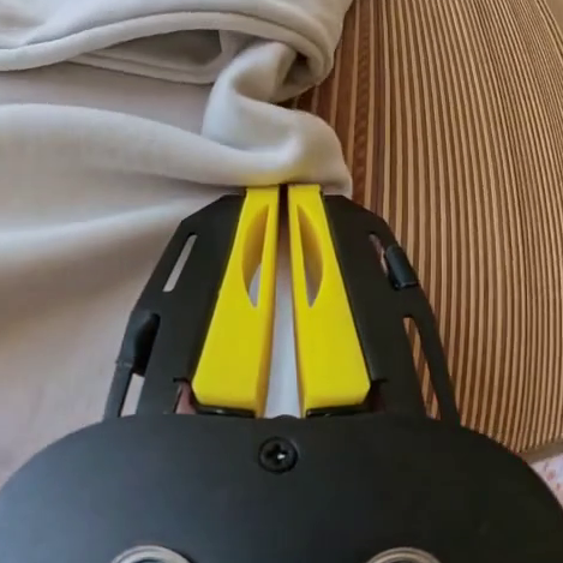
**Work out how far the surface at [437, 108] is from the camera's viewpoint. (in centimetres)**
25.7 cm

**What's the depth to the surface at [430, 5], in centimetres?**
28.2 cm

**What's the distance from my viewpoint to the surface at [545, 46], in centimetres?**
33.1 cm

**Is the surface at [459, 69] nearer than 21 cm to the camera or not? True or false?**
false

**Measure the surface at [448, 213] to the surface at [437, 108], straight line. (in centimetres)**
10.6 cm

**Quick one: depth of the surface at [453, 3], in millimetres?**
291 mm

